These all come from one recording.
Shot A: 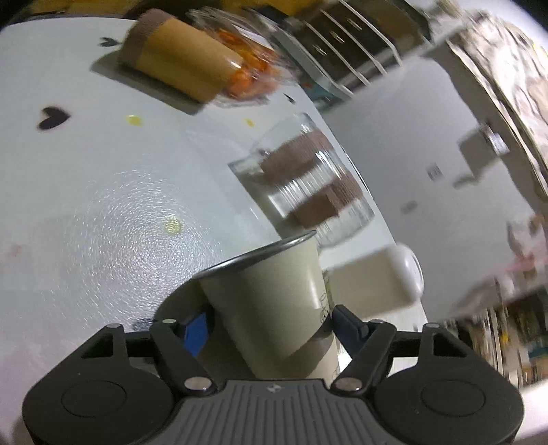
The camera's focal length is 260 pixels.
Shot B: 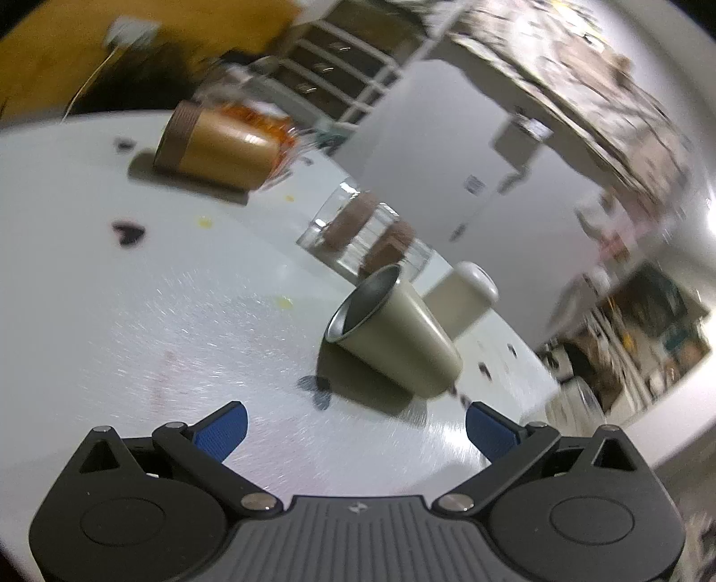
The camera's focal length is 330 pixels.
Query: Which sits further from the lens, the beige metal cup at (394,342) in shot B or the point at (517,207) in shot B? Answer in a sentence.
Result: I think the point at (517,207) in shot B.
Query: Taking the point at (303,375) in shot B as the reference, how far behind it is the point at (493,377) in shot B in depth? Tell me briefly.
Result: 0.205 m farther.
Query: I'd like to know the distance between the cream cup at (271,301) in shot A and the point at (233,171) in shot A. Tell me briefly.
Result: About 0.168 m.
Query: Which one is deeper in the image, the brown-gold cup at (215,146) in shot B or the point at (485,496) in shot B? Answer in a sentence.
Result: The brown-gold cup at (215,146) in shot B is further.
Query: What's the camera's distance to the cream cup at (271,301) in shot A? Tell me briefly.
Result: Close to 0.121 m.
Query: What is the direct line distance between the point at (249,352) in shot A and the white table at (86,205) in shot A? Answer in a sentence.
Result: They're about 0.142 m apart.
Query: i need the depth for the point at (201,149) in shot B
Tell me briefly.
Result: 0.262 m.
